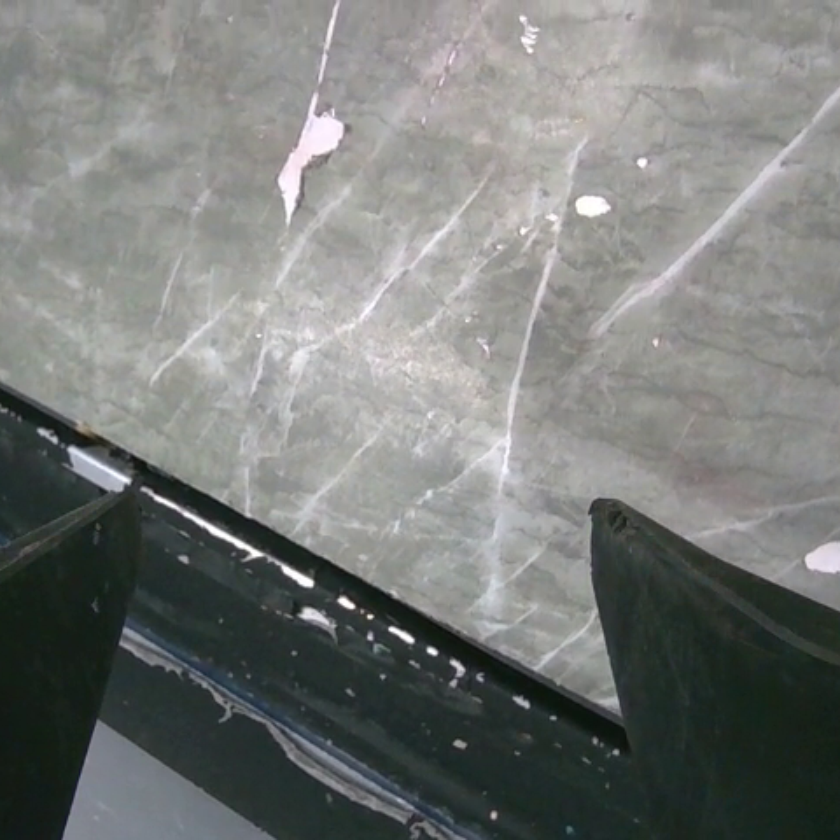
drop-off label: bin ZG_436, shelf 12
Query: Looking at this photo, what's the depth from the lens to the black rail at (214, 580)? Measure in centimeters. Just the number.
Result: 27.8
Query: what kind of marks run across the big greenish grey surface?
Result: pale streaky scratches
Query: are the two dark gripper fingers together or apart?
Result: apart
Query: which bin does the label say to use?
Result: ZG_436
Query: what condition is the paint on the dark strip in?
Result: chipped and worn
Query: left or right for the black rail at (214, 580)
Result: left
